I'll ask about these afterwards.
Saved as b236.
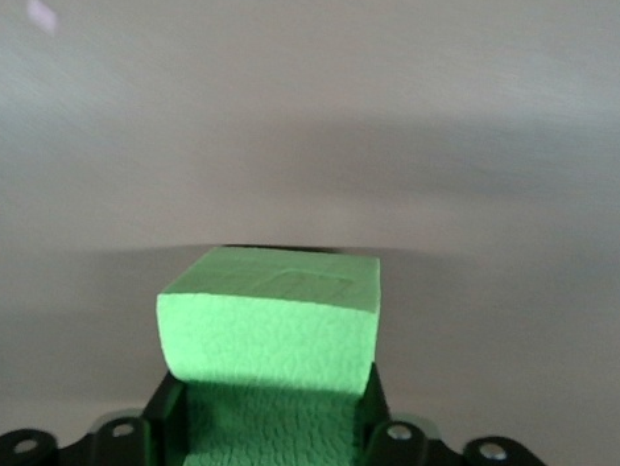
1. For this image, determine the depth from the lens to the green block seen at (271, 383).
136 mm
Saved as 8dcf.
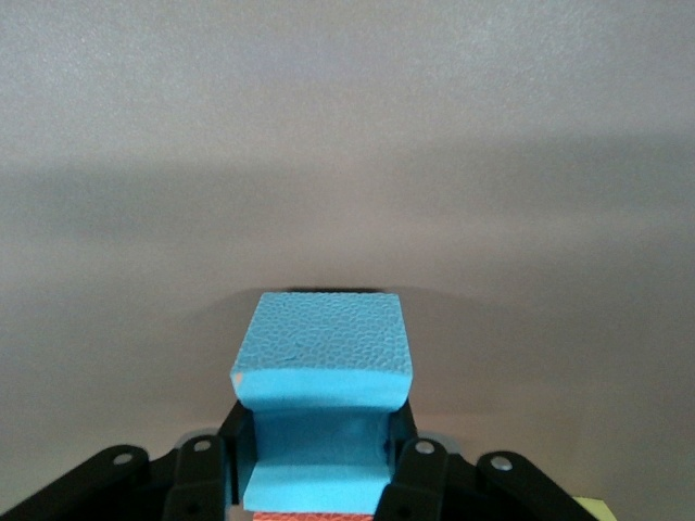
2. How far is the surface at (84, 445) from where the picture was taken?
229 mm
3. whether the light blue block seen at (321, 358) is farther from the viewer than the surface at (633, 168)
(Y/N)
N
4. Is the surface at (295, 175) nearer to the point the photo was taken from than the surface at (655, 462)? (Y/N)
Y
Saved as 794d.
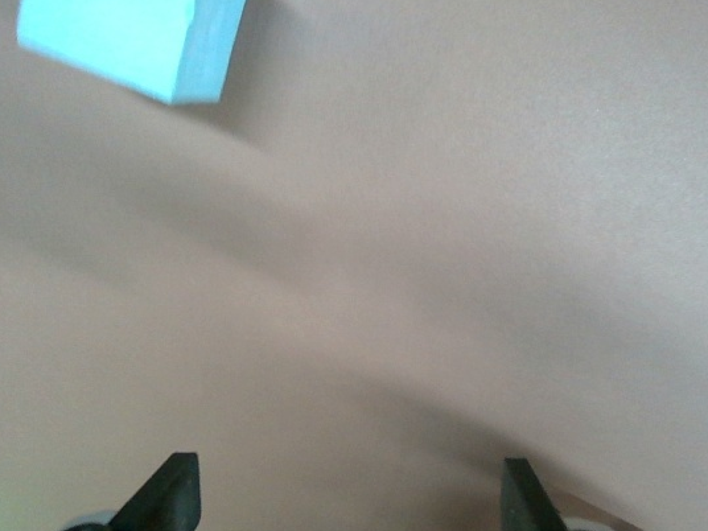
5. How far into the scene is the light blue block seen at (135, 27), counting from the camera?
195 mm
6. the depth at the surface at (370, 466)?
323 mm
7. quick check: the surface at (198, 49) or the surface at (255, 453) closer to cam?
the surface at (198, 49)
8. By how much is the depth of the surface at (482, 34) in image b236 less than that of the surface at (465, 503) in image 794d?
138 mm
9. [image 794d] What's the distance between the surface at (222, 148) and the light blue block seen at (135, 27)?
76 mm
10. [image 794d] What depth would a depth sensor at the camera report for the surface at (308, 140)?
261 mm
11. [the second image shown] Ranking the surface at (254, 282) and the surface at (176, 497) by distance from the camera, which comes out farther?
the surface at (254, 282)
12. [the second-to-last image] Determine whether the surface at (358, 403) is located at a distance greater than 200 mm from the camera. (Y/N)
N
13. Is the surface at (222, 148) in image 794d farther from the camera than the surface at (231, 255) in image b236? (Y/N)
Y
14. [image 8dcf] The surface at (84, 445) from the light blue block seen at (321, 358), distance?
180 mm
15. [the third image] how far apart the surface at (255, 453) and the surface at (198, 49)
234 mm
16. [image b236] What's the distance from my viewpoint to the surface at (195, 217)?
197 mm
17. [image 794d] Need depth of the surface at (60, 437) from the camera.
324 mm
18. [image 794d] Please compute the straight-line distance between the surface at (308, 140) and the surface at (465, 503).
251 mm
